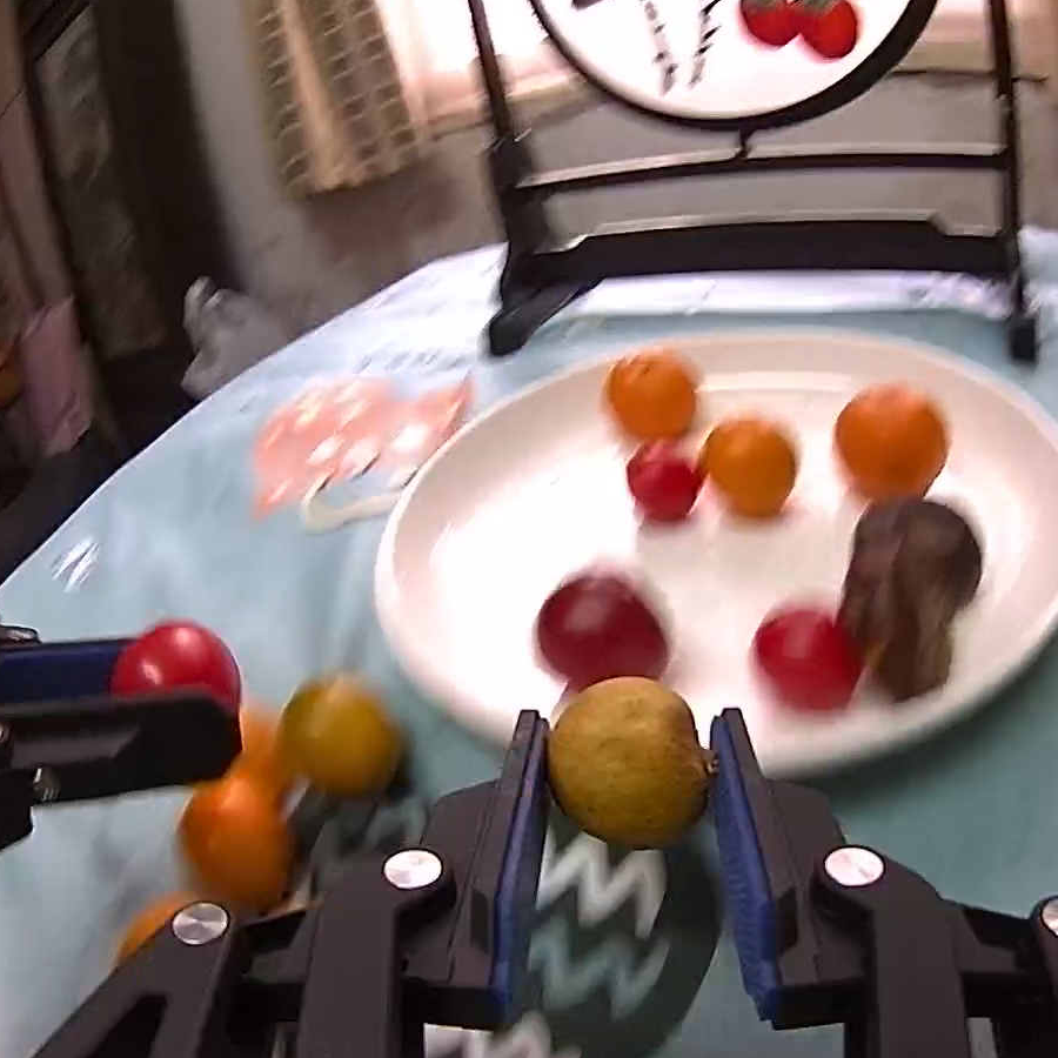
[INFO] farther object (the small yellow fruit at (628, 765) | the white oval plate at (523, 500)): white oval plate
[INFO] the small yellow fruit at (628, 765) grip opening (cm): 2.5
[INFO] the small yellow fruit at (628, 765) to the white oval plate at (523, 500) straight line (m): 0.223
